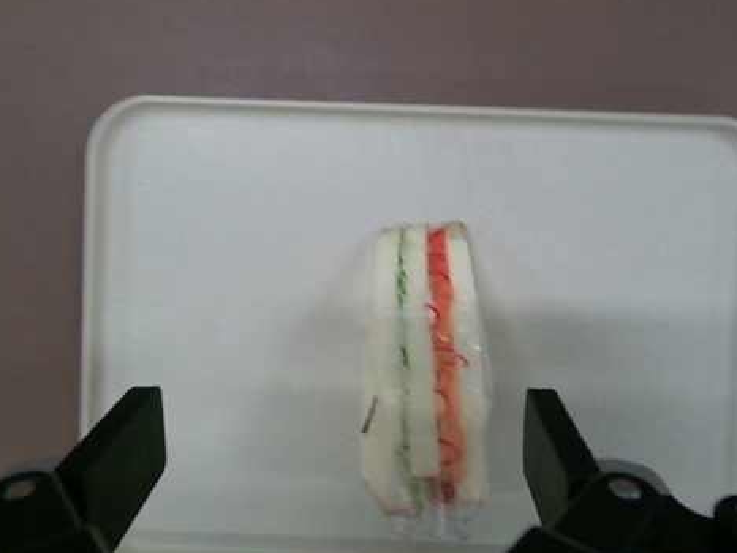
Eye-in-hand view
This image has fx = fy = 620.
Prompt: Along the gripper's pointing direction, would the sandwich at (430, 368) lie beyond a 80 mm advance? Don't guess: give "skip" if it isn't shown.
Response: yes

